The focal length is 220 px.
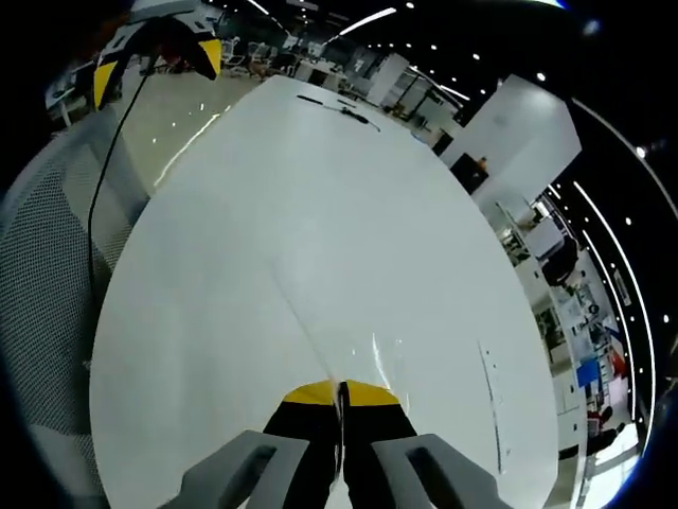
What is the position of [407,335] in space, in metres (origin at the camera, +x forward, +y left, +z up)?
(0.293, -0.094, -0.087)

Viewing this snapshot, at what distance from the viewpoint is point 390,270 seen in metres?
0.351

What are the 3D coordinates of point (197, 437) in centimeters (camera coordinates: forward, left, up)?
(12.2, 12.0, -14.0)

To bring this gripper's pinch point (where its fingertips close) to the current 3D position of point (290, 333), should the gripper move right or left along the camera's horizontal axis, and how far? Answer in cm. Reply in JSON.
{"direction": "left", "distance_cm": 6.1}

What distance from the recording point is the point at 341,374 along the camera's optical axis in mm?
221

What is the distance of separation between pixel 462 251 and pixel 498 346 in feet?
0.891

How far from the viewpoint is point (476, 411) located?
271 mm

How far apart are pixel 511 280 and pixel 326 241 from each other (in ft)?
2.590

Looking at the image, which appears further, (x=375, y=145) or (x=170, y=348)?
(x=375, y=145)

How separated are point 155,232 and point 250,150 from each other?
0.844 ft

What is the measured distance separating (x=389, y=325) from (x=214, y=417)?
0.235 m

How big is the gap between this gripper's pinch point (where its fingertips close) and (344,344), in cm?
11.9

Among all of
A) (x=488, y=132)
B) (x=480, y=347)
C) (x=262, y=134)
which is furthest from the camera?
(x=488, y=132)

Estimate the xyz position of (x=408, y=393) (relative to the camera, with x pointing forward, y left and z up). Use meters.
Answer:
(0.242, -0.087, -0.152)

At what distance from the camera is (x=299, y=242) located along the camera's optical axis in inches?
11.62

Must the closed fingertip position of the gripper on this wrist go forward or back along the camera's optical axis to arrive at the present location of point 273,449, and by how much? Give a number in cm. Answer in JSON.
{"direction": "back", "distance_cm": 7.7}

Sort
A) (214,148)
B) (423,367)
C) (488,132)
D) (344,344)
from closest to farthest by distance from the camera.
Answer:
1. (344,344)
2. (423,367)
3. (214,148)
4. (488,132)

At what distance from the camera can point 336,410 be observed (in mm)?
77

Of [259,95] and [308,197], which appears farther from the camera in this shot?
[259,95]

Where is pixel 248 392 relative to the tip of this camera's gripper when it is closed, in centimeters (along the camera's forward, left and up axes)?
(4.1, 9.3, -5.3)

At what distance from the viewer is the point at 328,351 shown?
0.230 meters

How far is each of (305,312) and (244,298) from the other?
2.72 inches

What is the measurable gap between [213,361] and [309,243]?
0.194 meters

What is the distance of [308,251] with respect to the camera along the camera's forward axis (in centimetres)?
29.3

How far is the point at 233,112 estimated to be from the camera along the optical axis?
431mm

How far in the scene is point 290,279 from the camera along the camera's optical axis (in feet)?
0.845

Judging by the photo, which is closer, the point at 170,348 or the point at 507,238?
the point at 170,348
